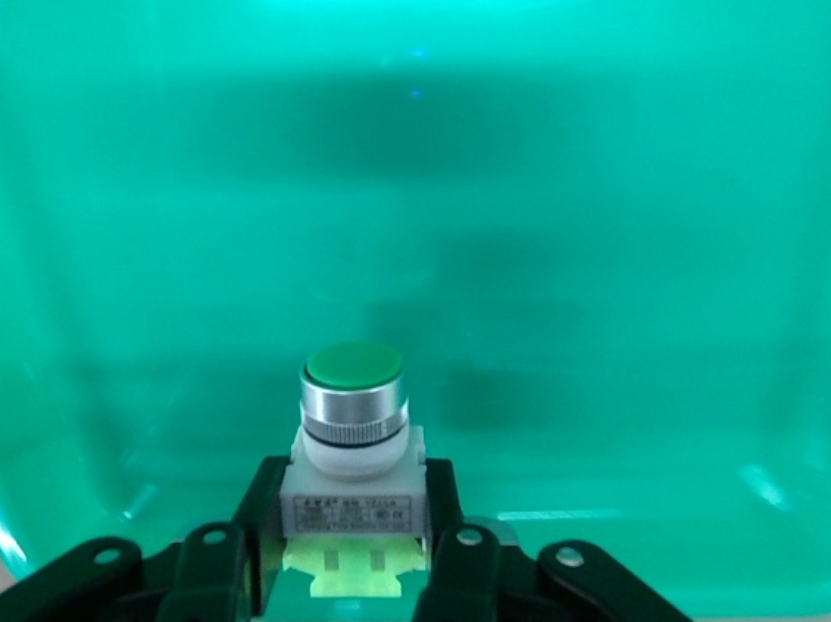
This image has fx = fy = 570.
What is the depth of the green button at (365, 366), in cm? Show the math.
True size ≈ 2.4 cm
Edges: (306, 366), (402, 366)
Size in pixels = 402 - 306 = 96 px
Distance from the camera = focal length * true size / size in pixels = 570 * 2.4 / 96 = 14.2 cm
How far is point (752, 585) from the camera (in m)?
0.201
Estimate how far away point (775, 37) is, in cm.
15.7
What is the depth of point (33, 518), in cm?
21.1
